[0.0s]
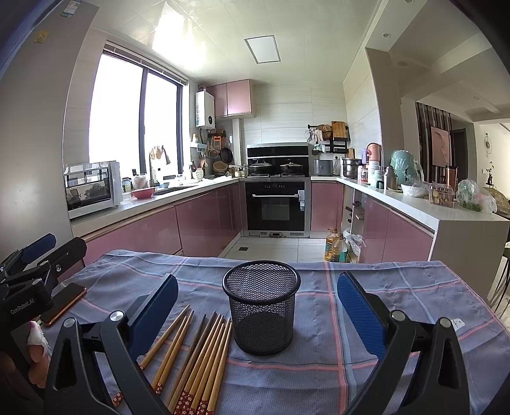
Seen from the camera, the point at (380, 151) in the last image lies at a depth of 1431 millimetres.
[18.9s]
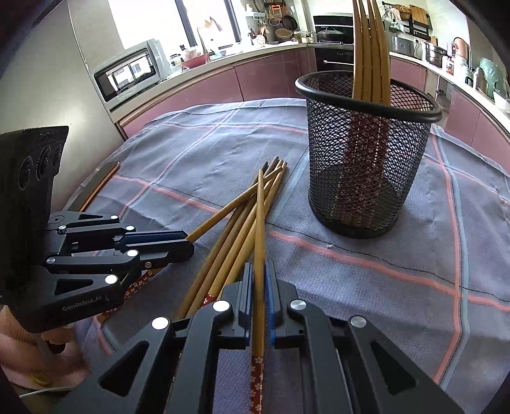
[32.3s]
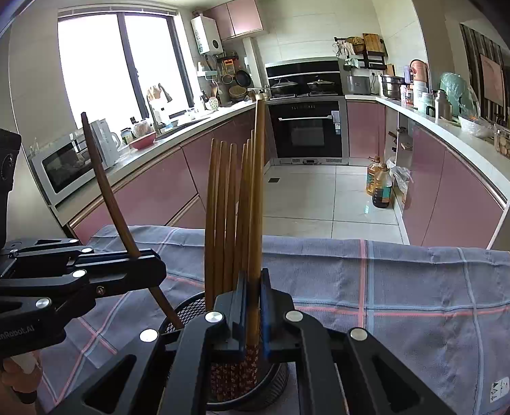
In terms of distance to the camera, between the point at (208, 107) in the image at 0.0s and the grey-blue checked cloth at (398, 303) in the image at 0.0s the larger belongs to the point at (208, 107) in the image at 0.0s.
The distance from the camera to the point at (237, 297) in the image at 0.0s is 187 millimetres.
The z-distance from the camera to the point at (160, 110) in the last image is 1500 millimetres.
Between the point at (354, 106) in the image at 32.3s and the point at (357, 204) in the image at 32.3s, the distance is 1032 millimetres.
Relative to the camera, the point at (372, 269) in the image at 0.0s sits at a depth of 355 millimetres.
